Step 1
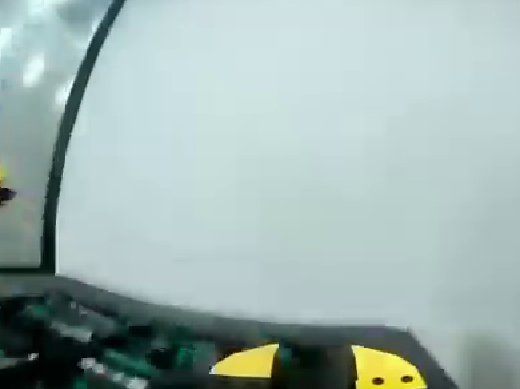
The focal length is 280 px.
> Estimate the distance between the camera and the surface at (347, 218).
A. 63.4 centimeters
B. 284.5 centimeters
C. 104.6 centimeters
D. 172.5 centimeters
A. 63.4 centimeters
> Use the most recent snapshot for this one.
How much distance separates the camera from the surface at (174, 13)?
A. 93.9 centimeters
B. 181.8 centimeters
A. 93.9 centimeters
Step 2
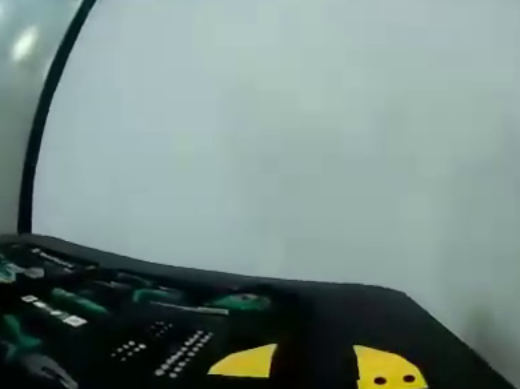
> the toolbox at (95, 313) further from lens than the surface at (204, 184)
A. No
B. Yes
A. No
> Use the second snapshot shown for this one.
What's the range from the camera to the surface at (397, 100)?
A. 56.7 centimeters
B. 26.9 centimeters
A. 56.7 centimeters
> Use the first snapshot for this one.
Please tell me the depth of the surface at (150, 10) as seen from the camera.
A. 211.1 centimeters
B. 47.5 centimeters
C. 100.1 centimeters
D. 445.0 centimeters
C. 100.1 centimeters
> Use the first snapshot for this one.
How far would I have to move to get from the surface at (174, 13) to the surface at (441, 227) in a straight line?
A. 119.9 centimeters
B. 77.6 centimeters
A. 119.9 centimeters
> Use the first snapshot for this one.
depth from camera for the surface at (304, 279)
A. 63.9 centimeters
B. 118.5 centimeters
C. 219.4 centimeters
A. 63.9 centimeters
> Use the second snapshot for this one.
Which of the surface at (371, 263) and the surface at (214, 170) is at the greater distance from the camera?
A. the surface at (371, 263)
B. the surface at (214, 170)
B. the surface at (214, 170)
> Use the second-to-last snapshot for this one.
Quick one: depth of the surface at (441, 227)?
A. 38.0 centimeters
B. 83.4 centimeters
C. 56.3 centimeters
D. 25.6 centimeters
C. 56.3 centimeters
